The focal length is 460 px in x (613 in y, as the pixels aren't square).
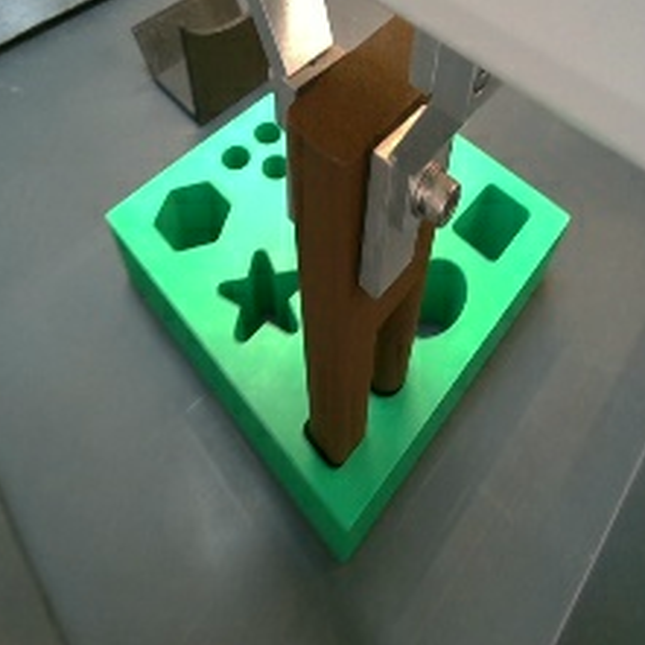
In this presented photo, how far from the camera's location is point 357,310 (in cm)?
15.9

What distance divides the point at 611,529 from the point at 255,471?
0.707 feet

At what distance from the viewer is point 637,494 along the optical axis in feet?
0.899

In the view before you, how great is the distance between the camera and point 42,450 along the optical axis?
11.35 inches

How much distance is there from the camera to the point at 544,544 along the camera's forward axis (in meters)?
0.267

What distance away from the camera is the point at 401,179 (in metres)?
0.117

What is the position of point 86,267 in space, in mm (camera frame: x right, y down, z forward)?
(-187, -33, 357)

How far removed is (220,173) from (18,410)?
18.3cm

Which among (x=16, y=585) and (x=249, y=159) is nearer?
(x=16, y=585)

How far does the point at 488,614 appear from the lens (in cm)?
25.0

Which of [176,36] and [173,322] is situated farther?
[176,36]

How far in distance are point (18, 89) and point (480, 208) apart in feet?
1.513

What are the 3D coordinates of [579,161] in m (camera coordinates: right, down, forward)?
(0.238, -0.112, 0.423)

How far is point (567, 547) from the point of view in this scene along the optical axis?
267mm

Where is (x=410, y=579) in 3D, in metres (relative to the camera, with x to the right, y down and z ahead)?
(0.050, 0.109, 0.258)

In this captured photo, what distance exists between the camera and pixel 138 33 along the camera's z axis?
0.451 m

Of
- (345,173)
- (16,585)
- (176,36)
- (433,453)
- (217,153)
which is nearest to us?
(345,173)

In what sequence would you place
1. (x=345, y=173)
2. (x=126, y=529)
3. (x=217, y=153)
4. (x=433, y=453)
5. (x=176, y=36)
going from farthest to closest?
(x=176, y=36) > (x=217, y=153) > (x=433, y=453) > (x=126, y=529) > (x=345, y=173)

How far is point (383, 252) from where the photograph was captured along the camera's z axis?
0.435 ft

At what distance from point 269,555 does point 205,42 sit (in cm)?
32.6

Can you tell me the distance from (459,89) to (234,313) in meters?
0.201

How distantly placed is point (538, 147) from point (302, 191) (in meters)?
0.377

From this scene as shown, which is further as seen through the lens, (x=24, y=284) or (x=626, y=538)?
(x=24, y=284)
